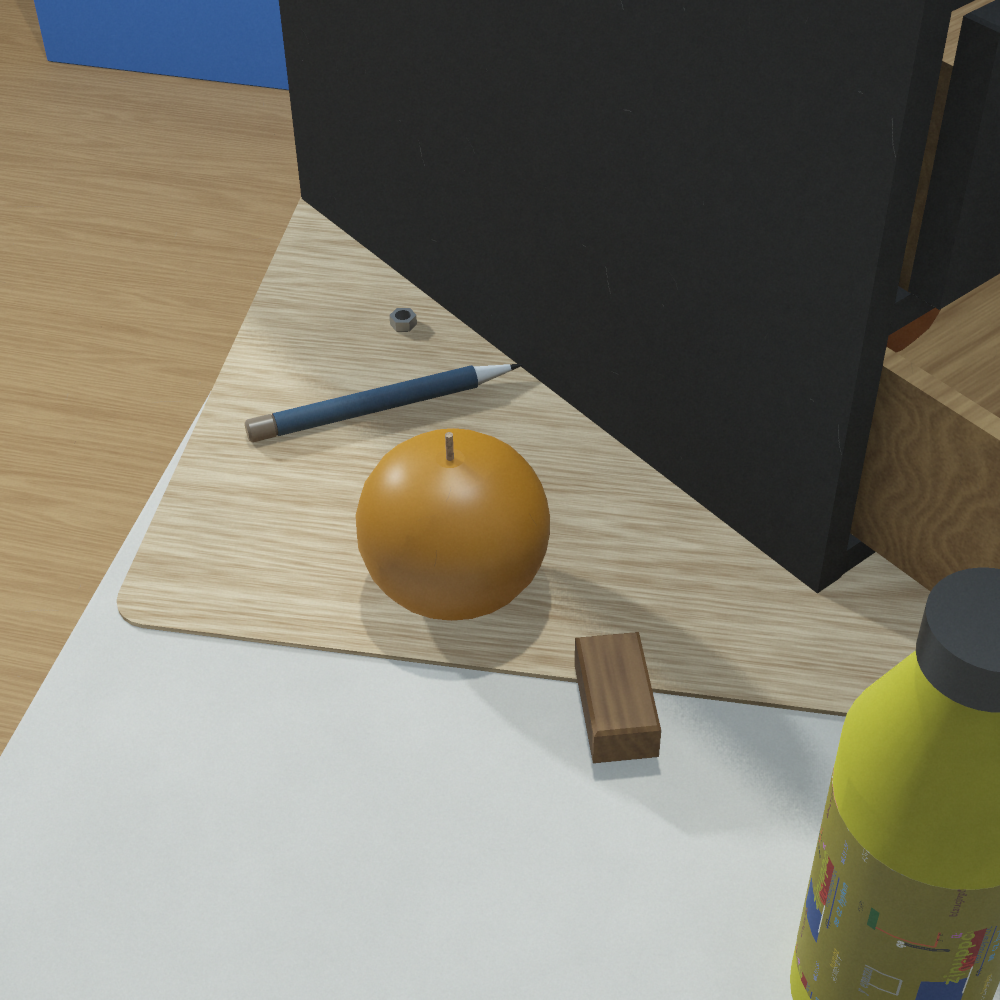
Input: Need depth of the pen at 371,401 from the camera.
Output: The pen at 371,401 sits 62.3 cm from the camera.
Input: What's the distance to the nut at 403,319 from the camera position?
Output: The nut at 403,319 has a depth from the camera of 67.1 cm.
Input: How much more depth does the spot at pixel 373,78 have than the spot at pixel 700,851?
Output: Compared with the spot at pixel 700,851, the spot at pixel 373,78 is farther from the lens by 15.0 cm.
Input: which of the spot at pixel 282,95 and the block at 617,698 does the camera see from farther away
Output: Comparing the spot at pixel 282,95 with the block at 617,698, the object at greater depth is the spot at pixel 282,95.
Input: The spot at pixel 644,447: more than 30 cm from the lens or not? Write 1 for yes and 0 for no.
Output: 1
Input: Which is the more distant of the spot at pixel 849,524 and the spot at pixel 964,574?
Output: Out of the spot at pixel 849,524 and the spot at pixel 964,574, the one further from the camera is the spot at pixel 849,524.
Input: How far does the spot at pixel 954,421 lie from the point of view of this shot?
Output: Relative to the camera, the spot at pixel 954,421 sits at a depth of 49.7 cm.
